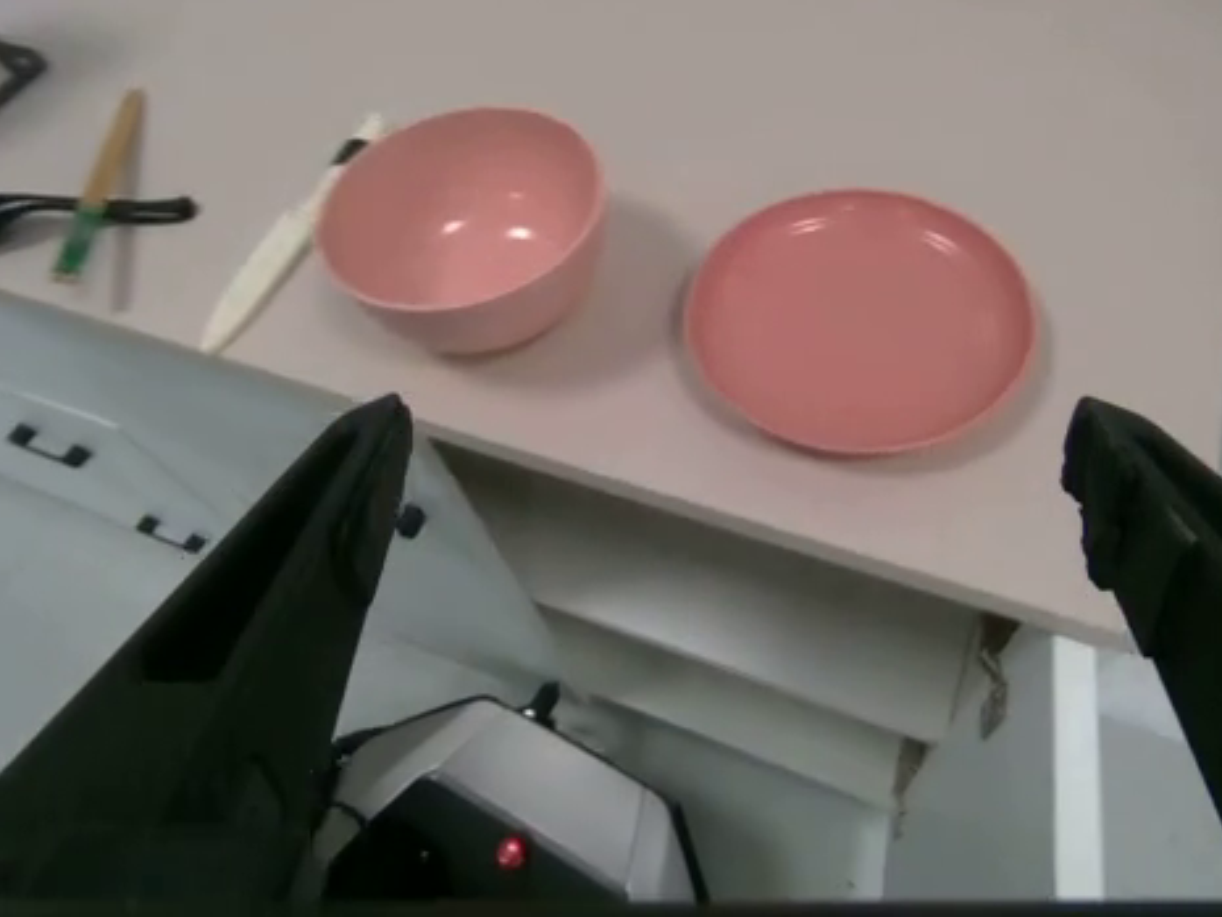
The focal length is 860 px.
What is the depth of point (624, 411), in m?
0.401
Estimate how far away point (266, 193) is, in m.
0.512
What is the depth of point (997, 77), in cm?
48.3
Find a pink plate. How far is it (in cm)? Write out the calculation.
Position in the image: (860, 321)
Opposite edges: (684, 323), (1036, 323)
Apparent size = 1036 - 684 = 352 px
True size ≈ 16.1 cm
Depth = focal length × true size / apparent size = 860 × 16.1 / 352 = 39.3 cm
